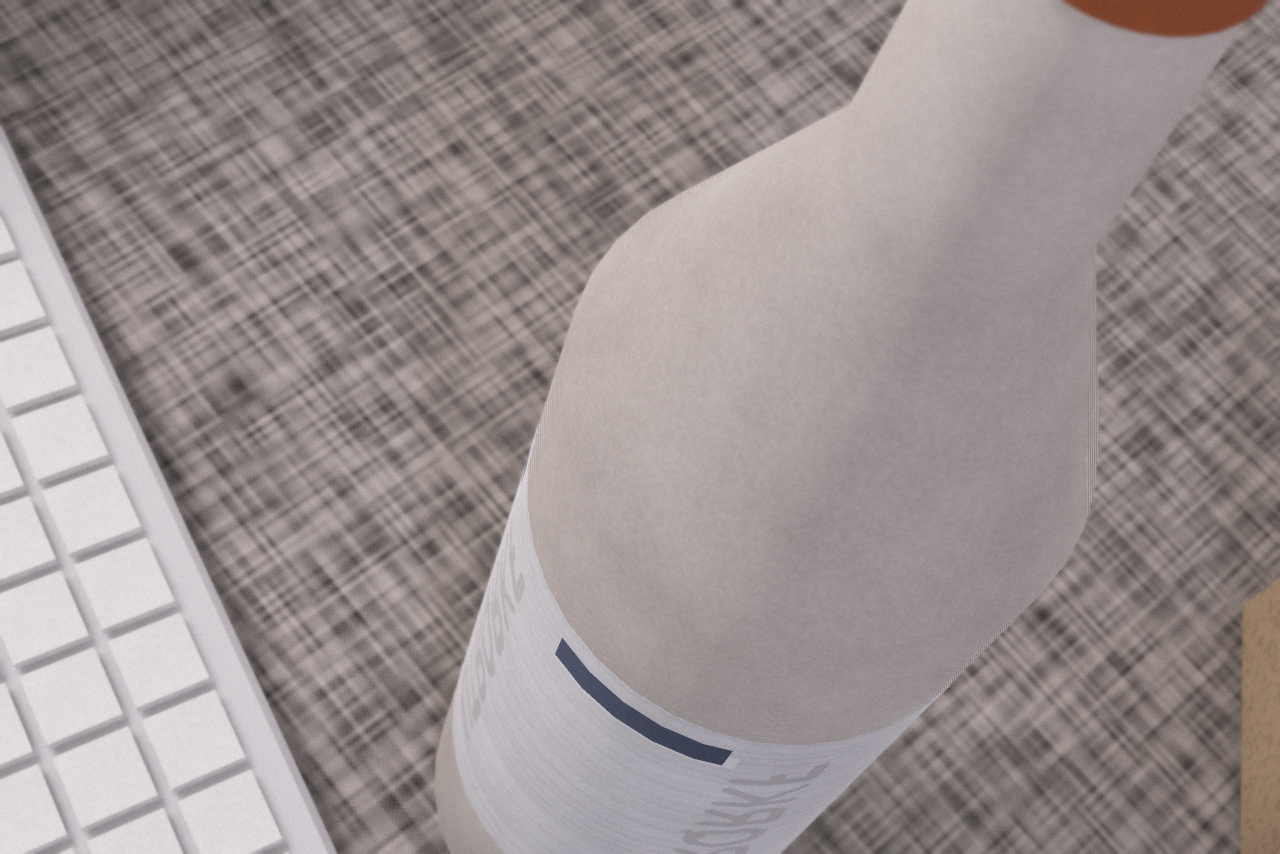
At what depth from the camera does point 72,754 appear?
38.5 cm

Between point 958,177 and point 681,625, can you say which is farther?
point 681,625

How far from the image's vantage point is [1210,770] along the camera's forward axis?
17.77 inches

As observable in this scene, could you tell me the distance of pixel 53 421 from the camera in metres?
0.42

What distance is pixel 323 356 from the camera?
45.6 centimetres

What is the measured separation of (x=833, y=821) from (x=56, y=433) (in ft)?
0.64

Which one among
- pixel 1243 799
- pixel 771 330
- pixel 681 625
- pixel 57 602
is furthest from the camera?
pixel 1243 799

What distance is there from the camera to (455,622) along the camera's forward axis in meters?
0.43

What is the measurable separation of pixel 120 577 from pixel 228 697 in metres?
0.04

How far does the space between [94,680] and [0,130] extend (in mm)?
144

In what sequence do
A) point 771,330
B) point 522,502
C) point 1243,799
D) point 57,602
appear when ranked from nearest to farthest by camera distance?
1. point 771,330
2. point 522,502
3. point 57,602
4. point 1243,799

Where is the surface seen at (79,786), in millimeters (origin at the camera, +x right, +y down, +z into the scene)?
(-114, 73, 383)

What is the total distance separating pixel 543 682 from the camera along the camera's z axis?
0.976ft

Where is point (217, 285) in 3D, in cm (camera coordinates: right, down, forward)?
(-10.3, -3.5, 46.0)

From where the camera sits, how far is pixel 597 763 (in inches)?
11.90

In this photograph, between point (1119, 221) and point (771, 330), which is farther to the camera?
point (1119, 221)

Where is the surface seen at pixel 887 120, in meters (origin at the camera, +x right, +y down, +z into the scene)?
(0.026, -0.032, 0.195)

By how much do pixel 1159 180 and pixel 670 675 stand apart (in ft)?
1.06

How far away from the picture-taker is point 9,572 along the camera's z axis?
0.40 meters

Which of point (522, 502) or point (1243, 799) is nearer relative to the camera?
point (522, 502)

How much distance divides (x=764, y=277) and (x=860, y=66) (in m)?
0.33

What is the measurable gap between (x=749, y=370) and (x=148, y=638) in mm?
218

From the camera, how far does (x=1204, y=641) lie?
0.47 m
